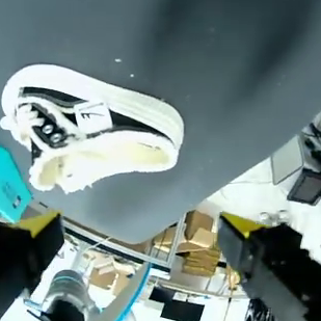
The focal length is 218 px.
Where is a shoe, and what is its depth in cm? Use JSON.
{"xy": [92, 139], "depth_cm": 20.6}
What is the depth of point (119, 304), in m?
0.179
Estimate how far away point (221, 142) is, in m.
0.253
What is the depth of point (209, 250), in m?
2.600
